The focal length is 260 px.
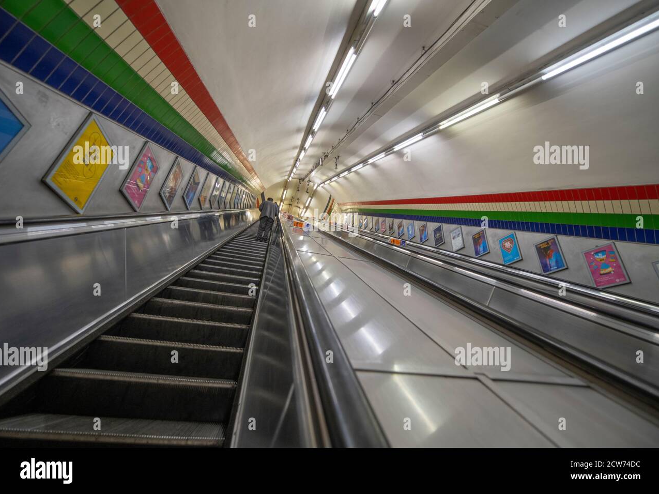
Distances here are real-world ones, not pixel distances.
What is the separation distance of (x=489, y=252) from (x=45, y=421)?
26.8 feet

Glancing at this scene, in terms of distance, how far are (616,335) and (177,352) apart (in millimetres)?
3169

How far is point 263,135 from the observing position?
900 centimetres

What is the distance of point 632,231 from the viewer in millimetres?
4193

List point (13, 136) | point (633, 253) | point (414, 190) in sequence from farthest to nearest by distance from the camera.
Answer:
point (414, 190)
point (633, 253)
point (13, 136)

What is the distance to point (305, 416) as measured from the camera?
1.04 m

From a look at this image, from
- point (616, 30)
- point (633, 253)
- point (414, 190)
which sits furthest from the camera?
point (414, 190)

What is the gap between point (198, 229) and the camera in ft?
17.1

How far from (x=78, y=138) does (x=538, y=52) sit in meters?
6.50

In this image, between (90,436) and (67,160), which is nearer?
(90,436)

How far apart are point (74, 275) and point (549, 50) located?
6.88 metres

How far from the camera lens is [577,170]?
15.7 feet

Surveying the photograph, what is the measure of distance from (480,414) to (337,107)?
8.44 m

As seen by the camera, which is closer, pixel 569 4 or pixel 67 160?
pixel 67 160

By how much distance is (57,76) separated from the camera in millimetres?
2252

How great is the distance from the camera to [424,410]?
1135 mm

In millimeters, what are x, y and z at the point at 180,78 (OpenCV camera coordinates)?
(-2342, -2641, 4049)

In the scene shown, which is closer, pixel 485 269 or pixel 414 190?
pixel 485 269

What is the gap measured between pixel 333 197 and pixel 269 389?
21915 mm

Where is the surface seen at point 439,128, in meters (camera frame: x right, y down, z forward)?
(2.55, -2.75, 6.00)

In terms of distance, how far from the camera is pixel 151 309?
270cm

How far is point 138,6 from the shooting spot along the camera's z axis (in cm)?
273

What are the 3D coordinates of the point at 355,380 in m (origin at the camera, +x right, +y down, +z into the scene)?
(0.11, 0.57, 1.09)
